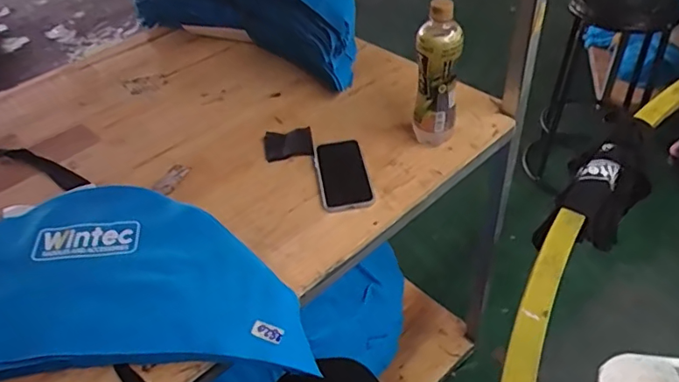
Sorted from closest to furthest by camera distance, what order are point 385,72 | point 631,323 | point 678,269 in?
point 385,72
point 631,323
point 678,269

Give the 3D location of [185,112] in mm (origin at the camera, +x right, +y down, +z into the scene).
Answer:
(-276, -141, 952)

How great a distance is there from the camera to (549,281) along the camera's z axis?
781 mm

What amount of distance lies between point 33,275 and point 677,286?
5.516 ft

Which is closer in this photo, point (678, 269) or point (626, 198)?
point (626, 198)

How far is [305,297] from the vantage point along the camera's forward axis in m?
0.67

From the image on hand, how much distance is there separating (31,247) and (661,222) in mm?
1838

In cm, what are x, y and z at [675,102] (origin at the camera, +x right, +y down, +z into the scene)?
(67.7, -17.9, 106.6)

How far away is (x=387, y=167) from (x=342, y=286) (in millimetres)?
322

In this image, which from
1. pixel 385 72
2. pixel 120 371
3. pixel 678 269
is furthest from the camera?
pixel 678 269

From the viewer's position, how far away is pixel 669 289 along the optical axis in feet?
5.16

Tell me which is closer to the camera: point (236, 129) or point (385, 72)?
point (236, 129)

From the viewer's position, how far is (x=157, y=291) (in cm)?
58.9

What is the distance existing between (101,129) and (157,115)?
98 mm

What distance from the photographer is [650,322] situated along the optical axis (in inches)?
56.44

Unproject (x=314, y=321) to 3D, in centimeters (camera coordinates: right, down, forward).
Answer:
(-4.7, 24.9, 100.8)

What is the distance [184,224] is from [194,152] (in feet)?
0.72

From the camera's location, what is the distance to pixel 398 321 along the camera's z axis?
1095 millimetres

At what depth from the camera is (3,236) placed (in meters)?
0.66

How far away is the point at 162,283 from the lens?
598mm

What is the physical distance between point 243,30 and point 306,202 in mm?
513

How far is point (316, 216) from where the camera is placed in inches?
29.12

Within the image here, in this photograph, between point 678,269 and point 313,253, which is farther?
point 678,269
